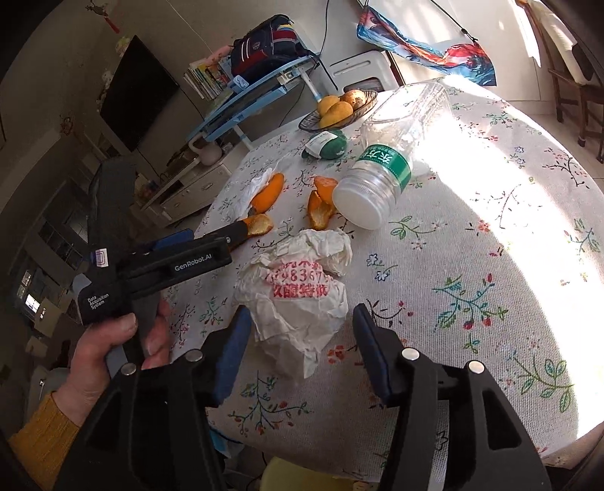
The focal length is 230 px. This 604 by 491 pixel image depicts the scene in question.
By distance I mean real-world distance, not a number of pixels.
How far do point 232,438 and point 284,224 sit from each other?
18.9 centimetres

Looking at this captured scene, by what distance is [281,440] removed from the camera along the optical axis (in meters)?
0.094

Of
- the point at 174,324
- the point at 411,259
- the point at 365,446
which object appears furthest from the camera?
the point at 174,324

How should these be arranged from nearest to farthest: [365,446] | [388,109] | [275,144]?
[365,446], [388,109], [275,144]

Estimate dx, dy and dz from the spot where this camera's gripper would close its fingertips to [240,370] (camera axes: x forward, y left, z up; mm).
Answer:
(10, 43, -42)

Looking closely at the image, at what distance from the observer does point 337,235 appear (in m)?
0.142

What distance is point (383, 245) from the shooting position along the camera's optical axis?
144 mm

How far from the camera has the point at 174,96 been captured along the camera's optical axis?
132.6 cm

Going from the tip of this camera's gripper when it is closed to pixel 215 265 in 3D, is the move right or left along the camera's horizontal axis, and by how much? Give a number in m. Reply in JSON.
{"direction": "left", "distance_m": 0.063}

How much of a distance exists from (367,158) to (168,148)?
2363mm

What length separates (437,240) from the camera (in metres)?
0.123

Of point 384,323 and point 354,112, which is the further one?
point 354,112

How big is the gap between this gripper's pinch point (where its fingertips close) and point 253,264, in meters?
0.042

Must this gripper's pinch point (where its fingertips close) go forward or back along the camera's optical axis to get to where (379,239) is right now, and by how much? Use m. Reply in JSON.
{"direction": "forward", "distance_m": 0.020}

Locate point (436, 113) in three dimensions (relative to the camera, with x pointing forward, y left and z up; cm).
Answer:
(14.0, -10.9, 11.3)

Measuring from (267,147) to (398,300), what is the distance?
428 millimetres

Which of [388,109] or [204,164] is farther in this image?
[204,164]

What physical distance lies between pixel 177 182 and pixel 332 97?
1.789m

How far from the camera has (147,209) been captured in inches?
85.36

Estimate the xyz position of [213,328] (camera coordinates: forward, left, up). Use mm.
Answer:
(180, 75, -63)

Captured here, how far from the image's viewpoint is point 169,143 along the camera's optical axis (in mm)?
1769

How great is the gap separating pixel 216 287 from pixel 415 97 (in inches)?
9.87

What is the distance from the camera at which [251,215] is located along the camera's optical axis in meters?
0.253

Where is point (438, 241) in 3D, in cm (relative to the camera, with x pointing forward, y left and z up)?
(12.2, -8.1, 0.7)

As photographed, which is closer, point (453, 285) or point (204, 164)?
point (453, 285)

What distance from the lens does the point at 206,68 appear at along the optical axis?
1.002 meters

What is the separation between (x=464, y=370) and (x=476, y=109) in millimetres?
277
